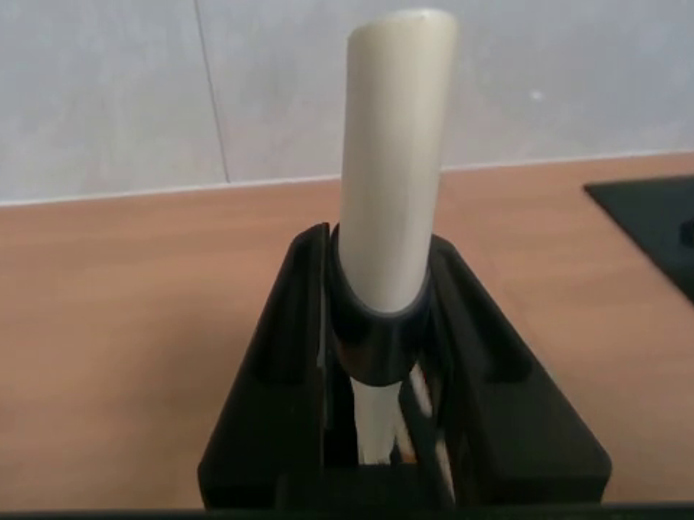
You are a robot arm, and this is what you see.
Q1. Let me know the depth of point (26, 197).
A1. ~23.7 inches

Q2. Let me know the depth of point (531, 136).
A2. ~26.6 inches

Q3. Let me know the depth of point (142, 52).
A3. ~20.2 inches

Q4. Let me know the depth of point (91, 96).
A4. ~21.1 inches

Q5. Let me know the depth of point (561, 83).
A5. ~24.4 inches

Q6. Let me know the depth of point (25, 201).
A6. ~23.8 inches

